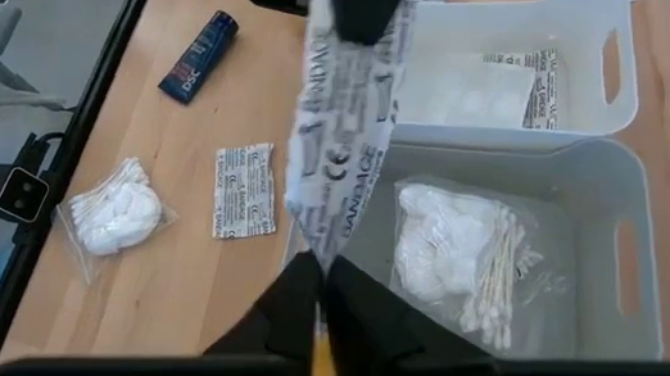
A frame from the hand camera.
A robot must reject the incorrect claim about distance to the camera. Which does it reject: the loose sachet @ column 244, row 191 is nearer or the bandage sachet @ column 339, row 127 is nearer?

the loose sachet is nearer

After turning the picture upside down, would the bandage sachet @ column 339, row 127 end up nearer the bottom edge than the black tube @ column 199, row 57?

no

